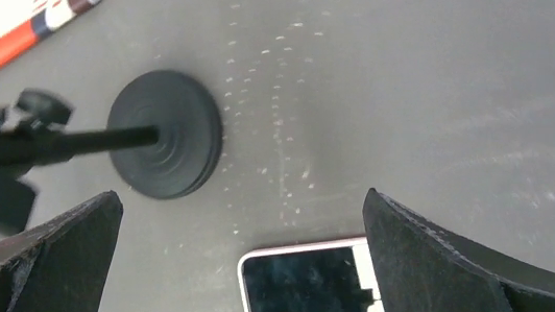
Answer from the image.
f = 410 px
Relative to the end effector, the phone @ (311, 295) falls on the right.
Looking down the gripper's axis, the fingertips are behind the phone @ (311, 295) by 3.0 cm.
